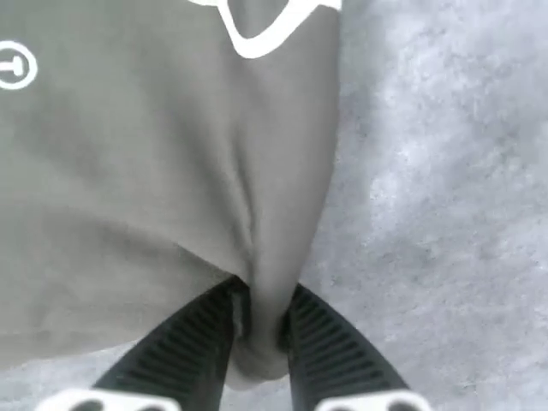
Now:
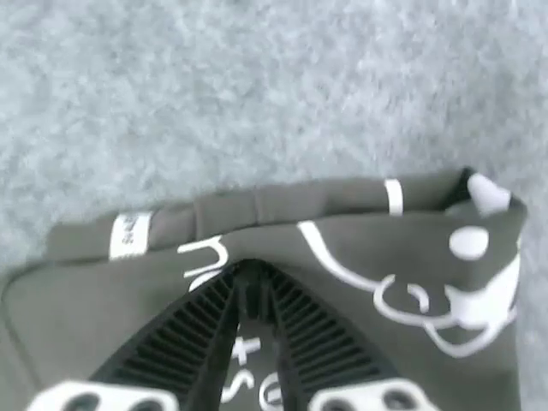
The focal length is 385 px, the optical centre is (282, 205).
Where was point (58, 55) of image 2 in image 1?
out of view
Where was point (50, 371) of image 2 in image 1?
out of view
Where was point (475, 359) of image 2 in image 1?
[272, 63]
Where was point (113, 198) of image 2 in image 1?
out of view
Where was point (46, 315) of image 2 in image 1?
out of view
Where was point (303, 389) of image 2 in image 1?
on the gripper
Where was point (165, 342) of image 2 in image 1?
on the gripper
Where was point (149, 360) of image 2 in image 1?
on the gripper
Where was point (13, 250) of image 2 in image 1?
out of view
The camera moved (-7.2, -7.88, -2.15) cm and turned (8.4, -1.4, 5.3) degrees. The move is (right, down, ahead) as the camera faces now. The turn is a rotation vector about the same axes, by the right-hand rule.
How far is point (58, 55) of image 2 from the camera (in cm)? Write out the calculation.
Same point in image 1: out of view, so can't triangulate
Depth: about 11.4 cm
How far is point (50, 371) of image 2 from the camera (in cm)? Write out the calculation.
Same point in image 1: out of view, so can't triangulate
Depth: about 12.5 cm
